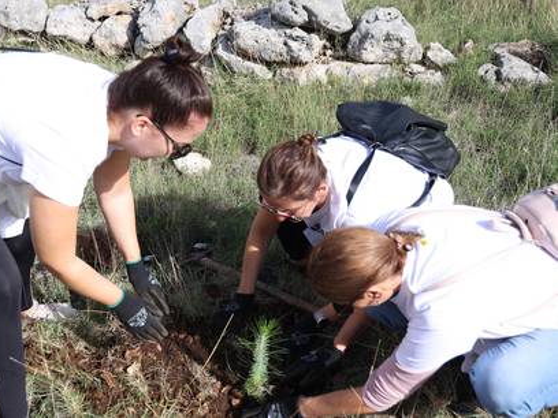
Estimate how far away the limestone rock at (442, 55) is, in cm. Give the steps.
Edge pixels: (424, 58), (457, 58)
True size ≈ 30.3 cm
Size in pixels = 457 - 424 = 33 px
Focal length ≈ 620 px
Depth = focal length × true size / size in pixels = 620 × 30.3 / 33 = 569.3 cm
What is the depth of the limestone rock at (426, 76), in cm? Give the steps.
Edge pixels: (404, 68), (444, 81)
True size ≈ 38.1 cm
Size in pixels = √((444 - 404)² + (81 - 68)²) = 42 px
Depth = focal length × true size / size in pixels = 620 × 38.1 / 42 = 562.4 cm
